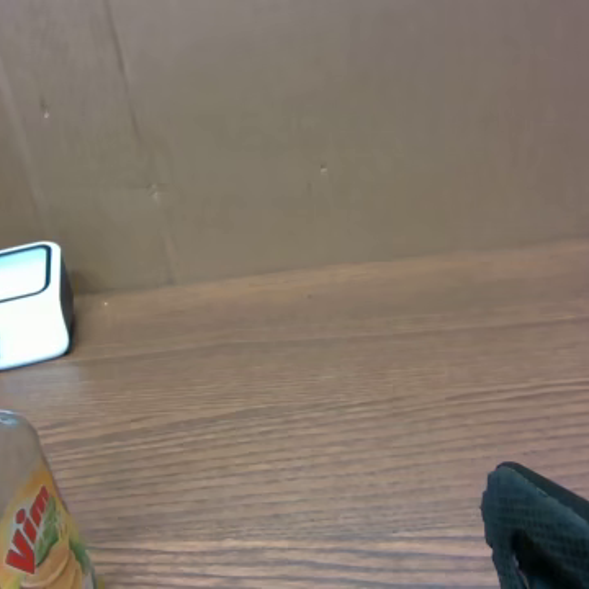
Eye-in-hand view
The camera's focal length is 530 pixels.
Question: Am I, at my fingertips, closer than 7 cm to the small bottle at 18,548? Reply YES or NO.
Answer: NO

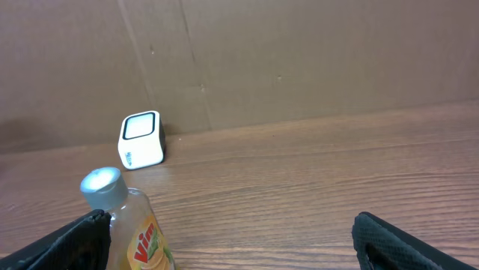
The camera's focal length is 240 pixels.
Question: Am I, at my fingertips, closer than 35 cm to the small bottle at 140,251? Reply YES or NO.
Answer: YES

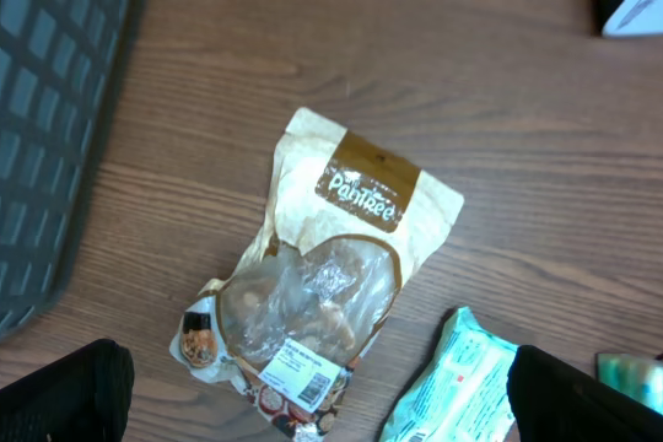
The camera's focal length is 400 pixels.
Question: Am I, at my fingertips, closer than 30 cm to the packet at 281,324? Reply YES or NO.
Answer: YES

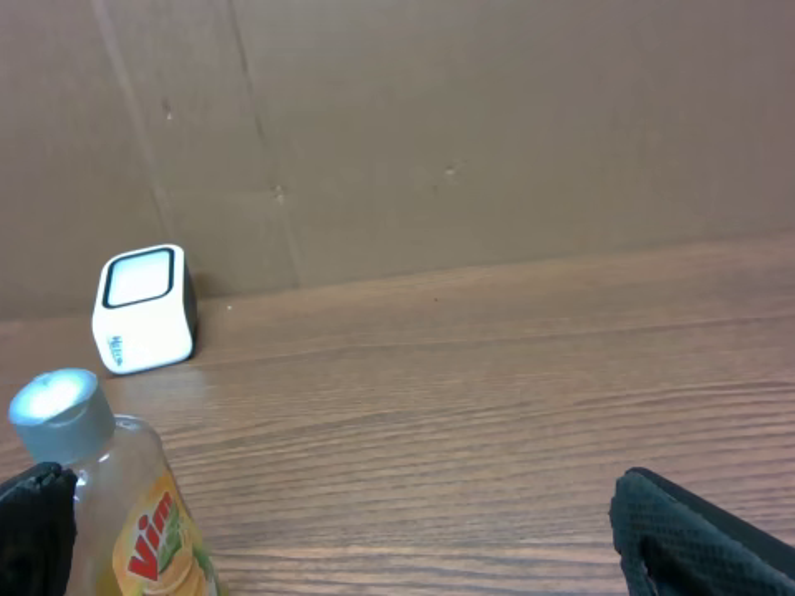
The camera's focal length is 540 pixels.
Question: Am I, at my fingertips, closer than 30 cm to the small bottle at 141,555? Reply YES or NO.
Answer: YES

